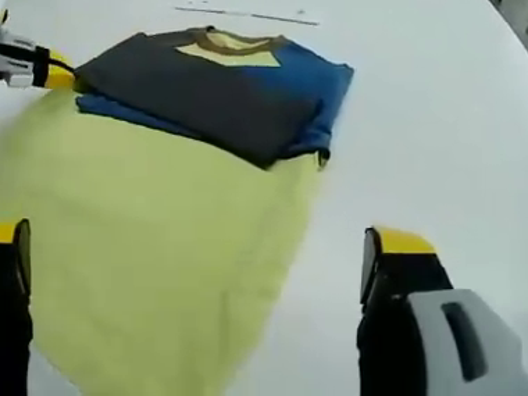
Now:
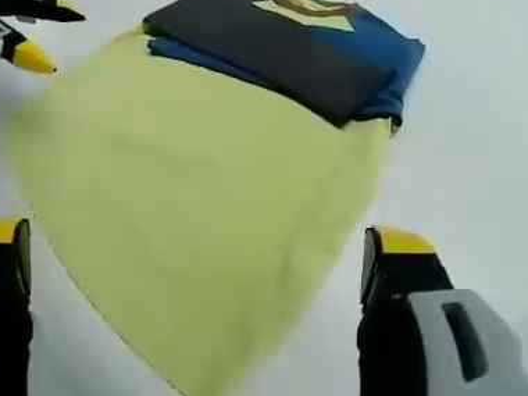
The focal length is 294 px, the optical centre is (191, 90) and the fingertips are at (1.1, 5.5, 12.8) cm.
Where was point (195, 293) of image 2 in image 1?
[139, 344]
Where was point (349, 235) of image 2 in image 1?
[284, 277]
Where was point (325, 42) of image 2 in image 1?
[249, 81]
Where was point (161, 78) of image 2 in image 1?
[92, 136]
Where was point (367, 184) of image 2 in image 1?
[297, 222]
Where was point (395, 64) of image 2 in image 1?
[321, 94]
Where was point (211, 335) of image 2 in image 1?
[161, 381]
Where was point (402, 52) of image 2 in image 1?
[328, 80]
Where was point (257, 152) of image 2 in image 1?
[184, 203]
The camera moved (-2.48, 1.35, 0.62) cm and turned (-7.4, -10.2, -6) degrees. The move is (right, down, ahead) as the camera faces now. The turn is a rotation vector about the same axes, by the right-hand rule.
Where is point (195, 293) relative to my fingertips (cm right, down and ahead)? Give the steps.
In image 1: (139, 344)
Lens distortion: too large to triangulate
Depth by eye ≈ 14.6 cm
Right of the camera ≈ 0.2 cm
Down from the camera ≈ 12.2 cm
From the fingertips = (right, down, depth) − fingertips = (0.2, 12.2, 14.6) − (1.1, 5.5, 12.8) = (-0.9, 6.7, 1.8) cm
Between the fingers? no
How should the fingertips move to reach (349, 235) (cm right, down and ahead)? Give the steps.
In image 1: (284, 277)
Lens distortion: too large to triangulate
Depth by eye ≈ 15.1 cm
Right of the camera ≈ 10.0 cm
Down from the camera ≈ 9.2 cm
From the fingertips = (right, down, depth) − fingertips = (10.0, 9.2, 15.1) − (1.1, 5.5, 12.8) = (8.9, 3.7, 2.3) cm
Between the fingers? no
